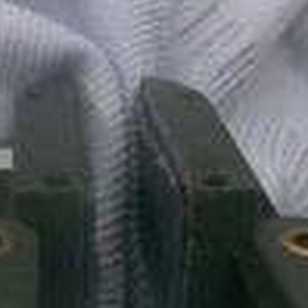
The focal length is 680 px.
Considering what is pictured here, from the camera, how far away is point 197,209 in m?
0.078

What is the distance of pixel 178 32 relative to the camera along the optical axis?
163 mm

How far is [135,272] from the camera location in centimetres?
9.9

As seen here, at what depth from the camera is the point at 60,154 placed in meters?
0.085

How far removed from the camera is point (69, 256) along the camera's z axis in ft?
0.254

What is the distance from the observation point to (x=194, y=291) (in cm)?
8.1

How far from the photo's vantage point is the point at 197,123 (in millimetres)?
95

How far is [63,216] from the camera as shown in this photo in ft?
0.252
